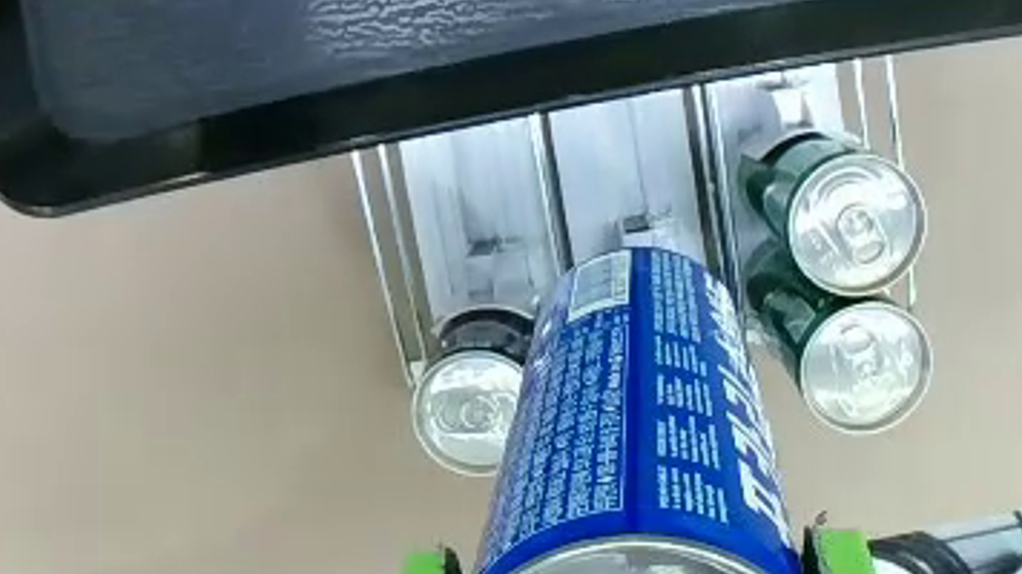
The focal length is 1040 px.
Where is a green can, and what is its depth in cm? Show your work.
Location: (859, 357)
Edge pixels: (802, 395), (853, 298)
Span in the image = √((853 − 802)² + (395 − 298)²) = 110 px
True span ≈ 4.0 cm
Distance = focal length × true span ÷ span in the image = 1040 × 4.0 ÷ 110 = 37.8 cm
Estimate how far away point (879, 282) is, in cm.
36.5
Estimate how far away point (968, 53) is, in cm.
48.1
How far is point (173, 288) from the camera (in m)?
0.517
